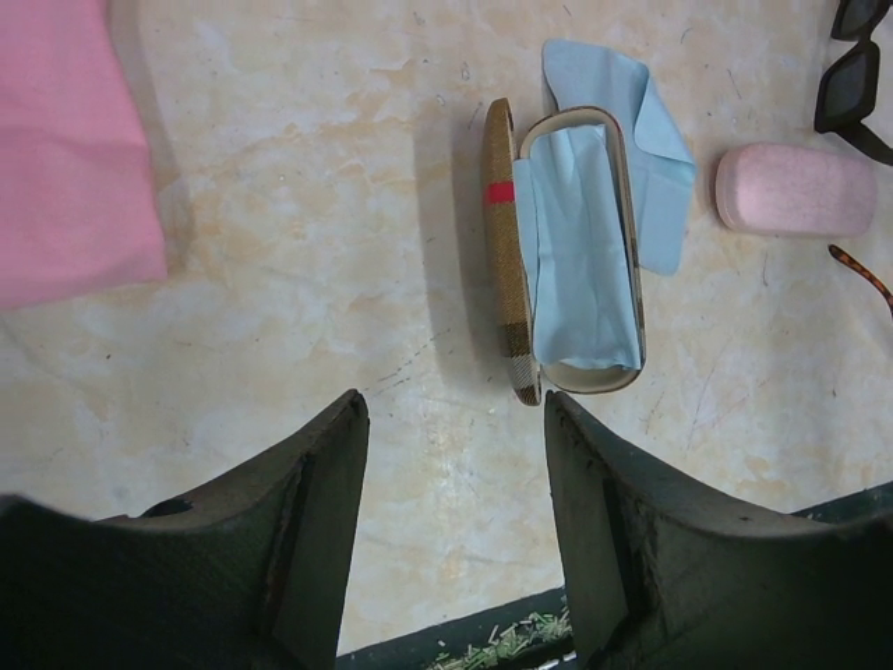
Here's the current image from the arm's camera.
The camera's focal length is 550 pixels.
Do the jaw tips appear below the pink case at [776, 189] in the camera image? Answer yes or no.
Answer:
Yes.
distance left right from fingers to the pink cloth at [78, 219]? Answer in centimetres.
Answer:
Left by 15.0 centimetres.
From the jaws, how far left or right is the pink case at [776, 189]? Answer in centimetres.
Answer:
Right by 21.7 centimetres.
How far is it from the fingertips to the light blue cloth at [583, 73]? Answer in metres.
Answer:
0.285 metres.
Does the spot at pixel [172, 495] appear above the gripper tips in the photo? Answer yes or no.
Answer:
No.
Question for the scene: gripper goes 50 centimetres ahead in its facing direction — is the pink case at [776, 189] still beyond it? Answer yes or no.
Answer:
No.
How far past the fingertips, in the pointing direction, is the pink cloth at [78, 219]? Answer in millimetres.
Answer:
89 millimetres.
